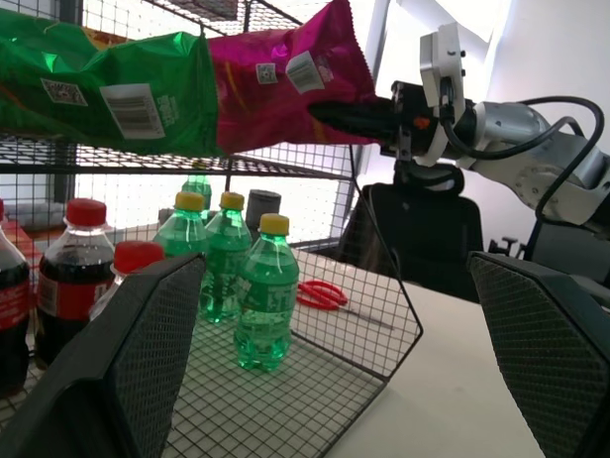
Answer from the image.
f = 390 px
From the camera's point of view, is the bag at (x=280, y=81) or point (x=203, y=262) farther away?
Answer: The bag at (x=280, y=81)
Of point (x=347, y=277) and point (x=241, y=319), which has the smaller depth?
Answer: Point (x=241, y=319)
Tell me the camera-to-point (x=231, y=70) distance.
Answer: 0.291 m
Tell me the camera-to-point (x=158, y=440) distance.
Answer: 0.070 m
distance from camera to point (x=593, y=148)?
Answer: 0.317 m
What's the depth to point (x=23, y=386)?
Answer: 0.300 m
